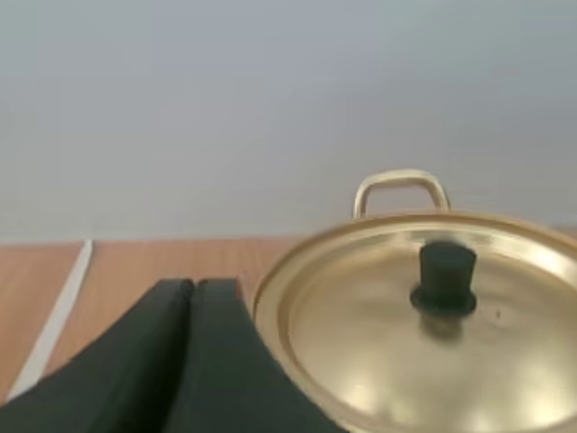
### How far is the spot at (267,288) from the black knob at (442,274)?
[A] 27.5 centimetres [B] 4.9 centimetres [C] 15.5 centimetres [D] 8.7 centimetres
[D] 8.7 centimetres

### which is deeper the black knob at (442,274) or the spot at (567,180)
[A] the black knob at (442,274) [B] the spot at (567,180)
[B] the spot at (567,180)

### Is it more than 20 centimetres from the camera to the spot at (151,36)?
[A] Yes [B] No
[A] Yes

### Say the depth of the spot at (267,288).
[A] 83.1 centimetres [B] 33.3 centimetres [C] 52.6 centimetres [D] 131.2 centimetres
[B] 33.3 centimetres

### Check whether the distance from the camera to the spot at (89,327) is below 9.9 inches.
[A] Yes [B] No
[B] No

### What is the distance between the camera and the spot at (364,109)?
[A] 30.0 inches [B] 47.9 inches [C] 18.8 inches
[C] 18.8 inches

